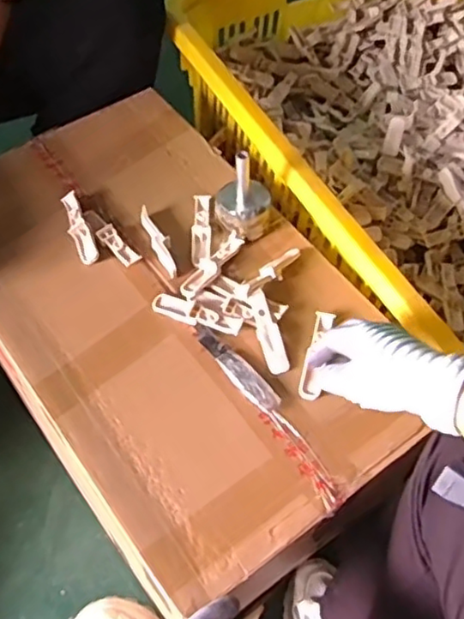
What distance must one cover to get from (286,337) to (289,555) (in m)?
0.294

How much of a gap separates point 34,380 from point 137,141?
0.360 meters

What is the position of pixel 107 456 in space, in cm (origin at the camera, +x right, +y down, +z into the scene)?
(-11.7, 13.9, 59.4)

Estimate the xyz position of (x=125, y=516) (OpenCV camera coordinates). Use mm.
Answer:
(-96, 186, 564)

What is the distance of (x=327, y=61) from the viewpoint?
1.075m

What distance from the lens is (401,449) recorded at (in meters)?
0.612

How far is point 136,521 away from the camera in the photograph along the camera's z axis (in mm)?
563

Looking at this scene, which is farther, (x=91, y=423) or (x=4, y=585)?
(x=4, y=585)

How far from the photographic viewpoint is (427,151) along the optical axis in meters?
0.927

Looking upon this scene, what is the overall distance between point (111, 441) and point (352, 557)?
0.990ft

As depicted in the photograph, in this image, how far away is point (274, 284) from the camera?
2.307ft

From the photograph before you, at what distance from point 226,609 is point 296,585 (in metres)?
0.353

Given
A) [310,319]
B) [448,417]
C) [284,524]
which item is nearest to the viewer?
[448,417]

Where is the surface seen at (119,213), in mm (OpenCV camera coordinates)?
(-135, -116, 770)

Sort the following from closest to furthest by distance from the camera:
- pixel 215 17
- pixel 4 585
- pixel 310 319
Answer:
pixel 310 319
pixel 4 585
pixel 215 17

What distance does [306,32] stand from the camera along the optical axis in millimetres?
1054

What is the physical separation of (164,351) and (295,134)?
42.7 cm

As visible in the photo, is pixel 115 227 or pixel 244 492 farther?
pixel 115 227

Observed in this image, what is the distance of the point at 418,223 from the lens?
33.97 inches

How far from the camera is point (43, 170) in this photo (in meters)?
0.800

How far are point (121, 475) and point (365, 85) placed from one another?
2.511ft

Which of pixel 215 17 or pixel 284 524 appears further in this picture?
pixel 215 17

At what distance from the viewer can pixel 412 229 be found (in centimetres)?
86.4
